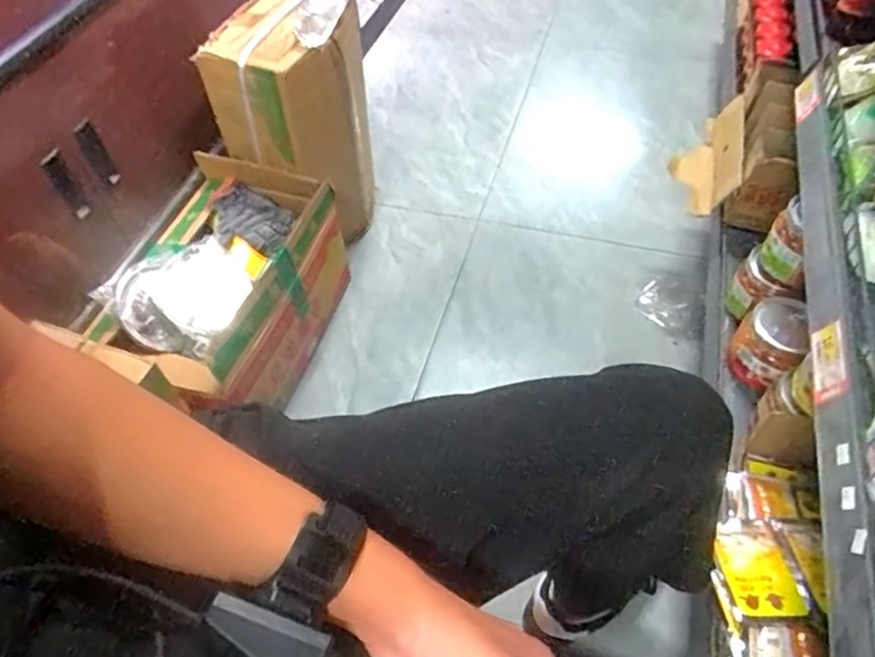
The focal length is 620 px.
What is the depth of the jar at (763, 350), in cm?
86.6
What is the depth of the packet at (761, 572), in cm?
68.8
